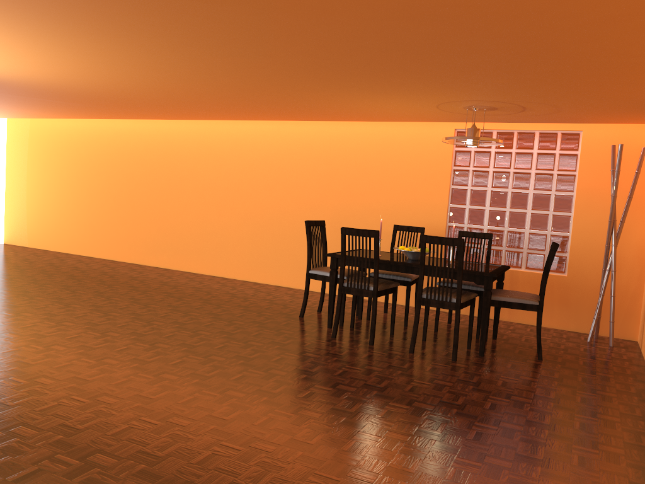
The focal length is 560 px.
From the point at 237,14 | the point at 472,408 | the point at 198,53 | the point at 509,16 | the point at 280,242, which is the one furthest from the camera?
the point at 280,242

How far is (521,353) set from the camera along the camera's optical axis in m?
3.95

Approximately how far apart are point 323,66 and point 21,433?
89.0 inches

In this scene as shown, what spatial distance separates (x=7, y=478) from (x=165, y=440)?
553 mm

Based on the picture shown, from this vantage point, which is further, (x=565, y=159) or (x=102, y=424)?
(x=565, y=159)

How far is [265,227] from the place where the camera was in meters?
6.12

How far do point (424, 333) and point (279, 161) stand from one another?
2732mm

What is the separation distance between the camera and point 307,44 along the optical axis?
265 cm

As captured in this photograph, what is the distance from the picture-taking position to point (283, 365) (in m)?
3.29

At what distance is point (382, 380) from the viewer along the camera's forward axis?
3142 mm

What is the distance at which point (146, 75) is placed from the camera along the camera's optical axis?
12.2 ft

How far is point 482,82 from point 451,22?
108cm

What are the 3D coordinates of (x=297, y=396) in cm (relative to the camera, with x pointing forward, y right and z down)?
(280, -12, 77)

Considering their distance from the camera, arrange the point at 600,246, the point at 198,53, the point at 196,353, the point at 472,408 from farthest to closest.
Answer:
the point at 600,246 → the point at 196,353 → the point at 198,53 → the point at 472,408

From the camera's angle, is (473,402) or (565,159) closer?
(473,402)

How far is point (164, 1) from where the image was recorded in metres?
2.18

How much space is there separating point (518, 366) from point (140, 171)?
506 cm

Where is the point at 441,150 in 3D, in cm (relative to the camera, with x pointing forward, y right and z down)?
(525, 112, -86)

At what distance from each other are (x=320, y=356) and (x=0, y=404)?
69.7 inches

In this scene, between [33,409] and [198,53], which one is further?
[198,53]

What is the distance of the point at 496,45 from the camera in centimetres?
244

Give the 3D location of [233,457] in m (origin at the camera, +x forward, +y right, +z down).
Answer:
(2.11, -0.34, 0.81)

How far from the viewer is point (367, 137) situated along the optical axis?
18.3 ft
